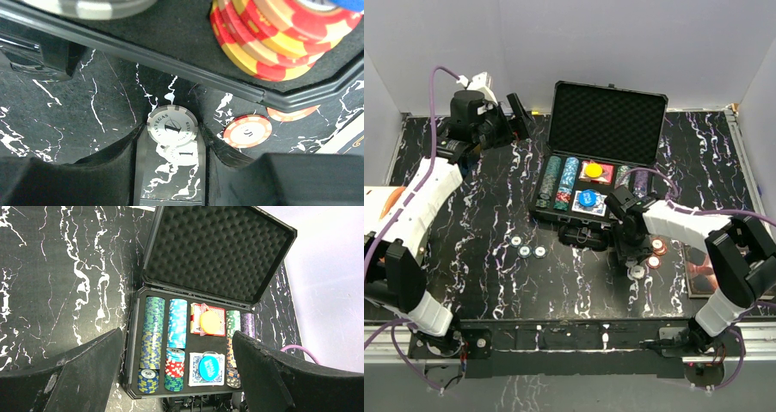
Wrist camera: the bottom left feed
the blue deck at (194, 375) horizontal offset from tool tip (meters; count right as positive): 0.035
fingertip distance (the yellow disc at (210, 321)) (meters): 0.258
